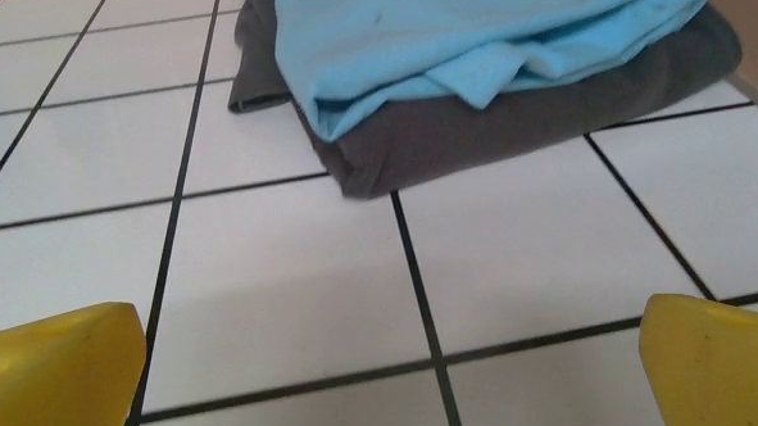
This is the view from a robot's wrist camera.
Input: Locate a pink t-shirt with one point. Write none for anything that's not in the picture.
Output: none
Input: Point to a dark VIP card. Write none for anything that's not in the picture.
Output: none
